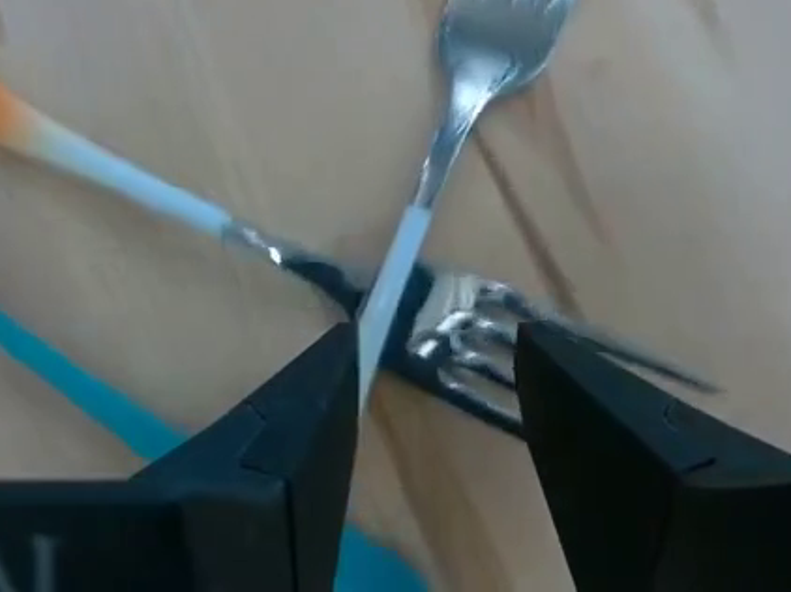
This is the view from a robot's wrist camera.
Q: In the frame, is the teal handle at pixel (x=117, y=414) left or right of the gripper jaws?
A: left
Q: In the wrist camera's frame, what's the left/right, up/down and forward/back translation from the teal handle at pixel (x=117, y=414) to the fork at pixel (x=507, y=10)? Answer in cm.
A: right: 8.1 centimetres, up: 8.6 centimetres, forward: 0.6 centimetres
